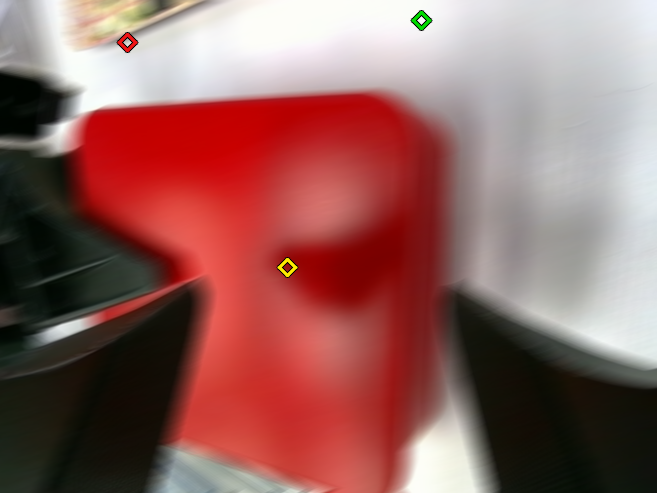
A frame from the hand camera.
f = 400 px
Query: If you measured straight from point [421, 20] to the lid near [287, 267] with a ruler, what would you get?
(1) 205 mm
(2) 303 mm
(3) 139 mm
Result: 3
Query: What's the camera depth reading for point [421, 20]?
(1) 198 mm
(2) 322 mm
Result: 1
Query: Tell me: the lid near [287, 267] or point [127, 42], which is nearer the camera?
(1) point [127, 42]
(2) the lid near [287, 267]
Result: 2
